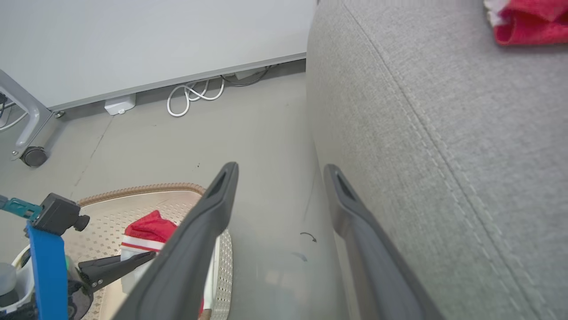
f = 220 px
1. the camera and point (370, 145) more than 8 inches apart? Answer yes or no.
no
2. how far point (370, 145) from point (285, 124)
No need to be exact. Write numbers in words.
eighteen inches
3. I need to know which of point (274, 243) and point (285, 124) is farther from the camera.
point (285, 124)
